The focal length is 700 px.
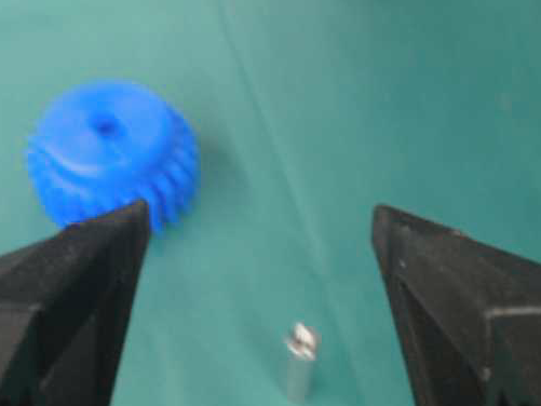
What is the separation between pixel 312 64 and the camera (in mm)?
421

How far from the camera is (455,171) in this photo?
36.8 cm

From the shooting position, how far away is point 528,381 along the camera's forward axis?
87 mm

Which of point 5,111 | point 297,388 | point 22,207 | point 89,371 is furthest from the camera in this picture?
point 5,111

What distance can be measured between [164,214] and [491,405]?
0.825ft

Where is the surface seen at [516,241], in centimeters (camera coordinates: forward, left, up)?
(34.1, -11.9, -1.9)

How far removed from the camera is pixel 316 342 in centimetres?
30.5

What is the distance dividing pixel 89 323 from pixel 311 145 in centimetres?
26.1

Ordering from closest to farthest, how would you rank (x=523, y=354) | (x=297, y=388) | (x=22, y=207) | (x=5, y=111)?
1. (x=523, y=354)
2. (x=297, y=388)
3. (x=22, y=207)
4. (x=5, y=111)

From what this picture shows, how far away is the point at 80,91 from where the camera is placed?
34.1cm

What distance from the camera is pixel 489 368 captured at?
3.91 inches

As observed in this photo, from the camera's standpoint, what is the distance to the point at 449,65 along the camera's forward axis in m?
0.421

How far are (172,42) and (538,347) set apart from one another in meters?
0.376

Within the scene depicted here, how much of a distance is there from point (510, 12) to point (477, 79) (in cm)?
7.2

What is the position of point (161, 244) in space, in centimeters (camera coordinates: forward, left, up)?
(33.7, 5.2, -2.0)

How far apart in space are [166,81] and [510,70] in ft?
0.669

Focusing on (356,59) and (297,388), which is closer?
(297,388)

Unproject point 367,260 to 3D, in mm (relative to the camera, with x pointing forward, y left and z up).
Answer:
(332, -46, -27)

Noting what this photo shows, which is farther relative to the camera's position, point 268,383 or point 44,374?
point 268,383

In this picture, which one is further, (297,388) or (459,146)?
(459,146)

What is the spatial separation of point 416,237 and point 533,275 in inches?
1.04

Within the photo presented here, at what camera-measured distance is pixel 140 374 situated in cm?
29.6

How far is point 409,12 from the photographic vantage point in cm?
45.4
